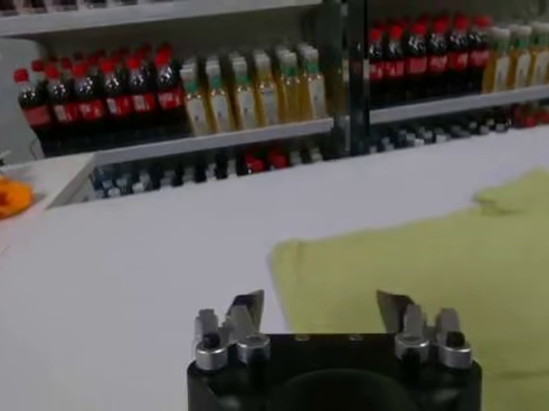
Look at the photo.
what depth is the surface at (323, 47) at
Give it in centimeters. Maybe 110.9 centimeters.
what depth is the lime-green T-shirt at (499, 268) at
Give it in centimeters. Maybe 37.4 centimeters.
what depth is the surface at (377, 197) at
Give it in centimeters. Maybe 53.9 centimeters.
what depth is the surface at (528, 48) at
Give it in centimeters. Maybe 115.4 centimeters.
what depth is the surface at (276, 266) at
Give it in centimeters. Maybe 42.4 centimeters.
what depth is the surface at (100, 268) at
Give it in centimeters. Maybe 46.8 centimeters.
